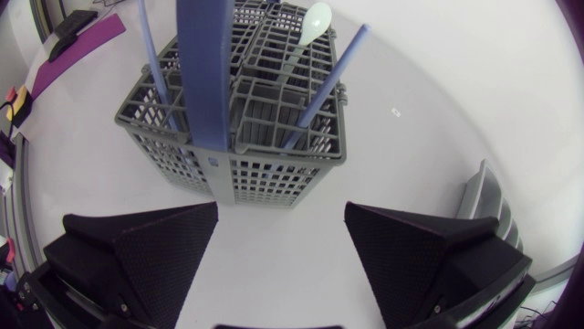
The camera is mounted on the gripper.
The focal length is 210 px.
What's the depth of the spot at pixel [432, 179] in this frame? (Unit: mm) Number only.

275

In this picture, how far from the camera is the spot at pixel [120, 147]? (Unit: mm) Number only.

210

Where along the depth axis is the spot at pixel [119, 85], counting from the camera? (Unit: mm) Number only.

257

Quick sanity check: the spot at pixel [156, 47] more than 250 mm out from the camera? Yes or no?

Yes.

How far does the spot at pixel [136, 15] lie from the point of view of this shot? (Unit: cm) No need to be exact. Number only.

39

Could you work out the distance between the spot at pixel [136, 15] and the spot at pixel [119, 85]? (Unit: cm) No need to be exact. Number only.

35

